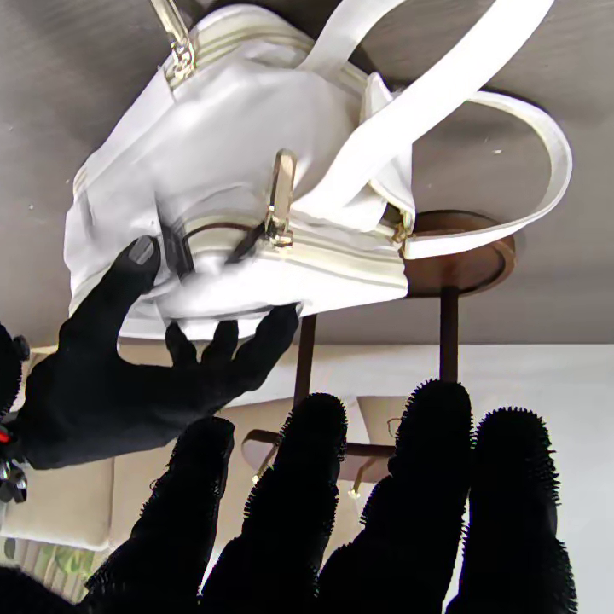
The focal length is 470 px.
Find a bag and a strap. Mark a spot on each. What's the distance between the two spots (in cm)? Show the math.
Bag: at (283, 233), depth ≈ 22.2 cm
Strap: at (390, 141), depth ≈ 18.4 cm
Difference in the image plane ≈ 4.8 cm
Depth difference = 22.2 - 18.4 = 3.8 cm
Straight-line distance = √(difference in the image plane² + depth difference²) = √(4.8² + 3.8²) = 6.1 cm
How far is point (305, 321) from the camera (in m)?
0.461
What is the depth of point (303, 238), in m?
0.226
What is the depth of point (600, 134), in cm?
25.5
